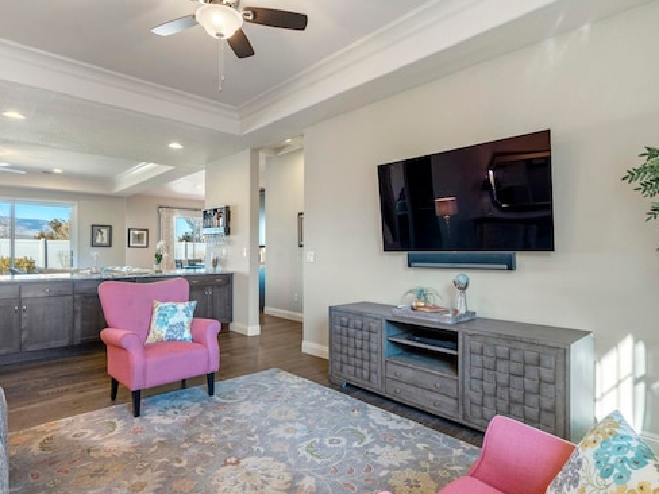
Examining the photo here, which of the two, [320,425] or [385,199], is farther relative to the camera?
[385,199]

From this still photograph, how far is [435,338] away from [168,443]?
200 cm

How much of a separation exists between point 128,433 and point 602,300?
3.10m

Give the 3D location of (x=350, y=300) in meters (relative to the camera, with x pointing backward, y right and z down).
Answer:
(-3.95, 0.21, 0.54)

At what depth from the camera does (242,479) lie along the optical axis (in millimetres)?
2014

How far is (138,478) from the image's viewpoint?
202cm

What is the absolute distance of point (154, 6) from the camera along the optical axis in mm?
2606

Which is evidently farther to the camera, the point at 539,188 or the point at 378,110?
the point at 378,110

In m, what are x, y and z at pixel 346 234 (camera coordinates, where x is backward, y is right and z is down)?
(-3.99, 0.17, -0.13)

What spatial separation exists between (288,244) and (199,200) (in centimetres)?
522

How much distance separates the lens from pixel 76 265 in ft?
29.1

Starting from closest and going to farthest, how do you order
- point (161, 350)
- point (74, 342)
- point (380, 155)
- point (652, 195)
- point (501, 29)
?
point (652, 195) → point (501, 29) → point (161, 350) → point (380, 155) → point (74, 342)

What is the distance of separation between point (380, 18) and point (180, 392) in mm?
3278

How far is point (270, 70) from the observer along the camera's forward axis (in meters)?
3.54

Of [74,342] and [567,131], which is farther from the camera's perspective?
[74,342]

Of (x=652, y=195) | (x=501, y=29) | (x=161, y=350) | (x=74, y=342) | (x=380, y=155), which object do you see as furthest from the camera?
(x=74, y=342)

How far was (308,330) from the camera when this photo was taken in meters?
4.47

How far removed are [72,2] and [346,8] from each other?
1808 mm

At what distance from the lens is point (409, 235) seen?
328cm

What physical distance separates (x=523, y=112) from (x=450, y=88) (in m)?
0.64

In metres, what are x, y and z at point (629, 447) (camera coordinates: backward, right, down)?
(-1.00, 0.75, 0.50)

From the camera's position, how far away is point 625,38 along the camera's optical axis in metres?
2.37

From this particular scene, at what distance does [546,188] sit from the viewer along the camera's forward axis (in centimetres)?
250
